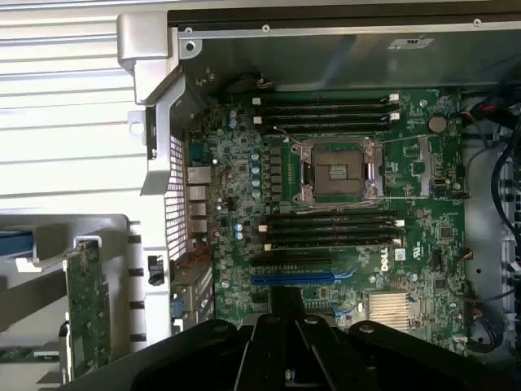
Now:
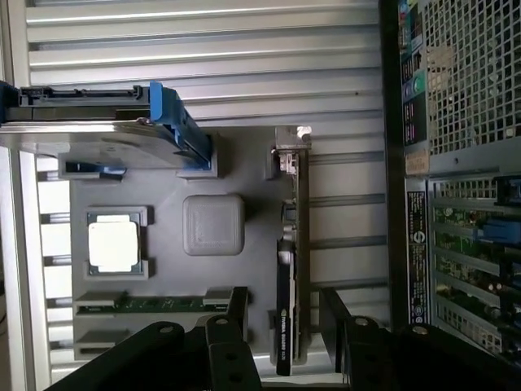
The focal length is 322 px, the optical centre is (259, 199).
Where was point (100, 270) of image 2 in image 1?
out of view
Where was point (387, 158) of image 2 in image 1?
hidden
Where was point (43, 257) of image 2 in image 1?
out of view
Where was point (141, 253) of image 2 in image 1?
out of view
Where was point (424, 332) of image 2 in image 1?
on the gripper
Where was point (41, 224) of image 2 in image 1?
out of view
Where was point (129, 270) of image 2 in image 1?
out of view
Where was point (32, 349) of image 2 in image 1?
out of view
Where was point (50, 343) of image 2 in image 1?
out of view
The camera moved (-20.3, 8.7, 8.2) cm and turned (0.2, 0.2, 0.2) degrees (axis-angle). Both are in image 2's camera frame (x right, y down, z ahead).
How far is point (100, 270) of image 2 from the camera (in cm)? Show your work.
Same point in image 1: out of view, so can't triangulate
Depth ≈ 27.8 cm
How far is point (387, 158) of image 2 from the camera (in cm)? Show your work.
Same point in image 1: hidden, so can't triangulate
Depth ≈ 28.1 cm
